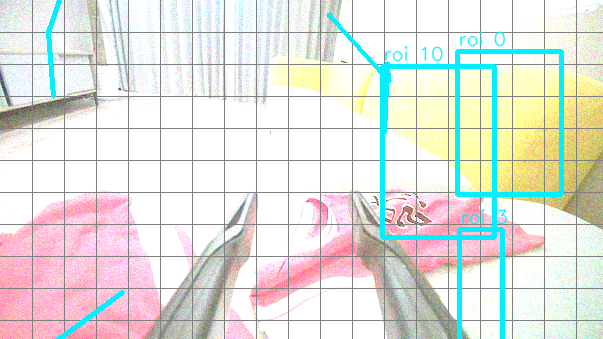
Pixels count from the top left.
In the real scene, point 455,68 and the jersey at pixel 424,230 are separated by 0.91 m, point to point.
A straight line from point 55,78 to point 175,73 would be 1.62 m long.
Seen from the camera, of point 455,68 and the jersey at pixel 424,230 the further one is point 455,68.
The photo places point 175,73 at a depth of 3.15 m.
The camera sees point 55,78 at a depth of 1.69 m.
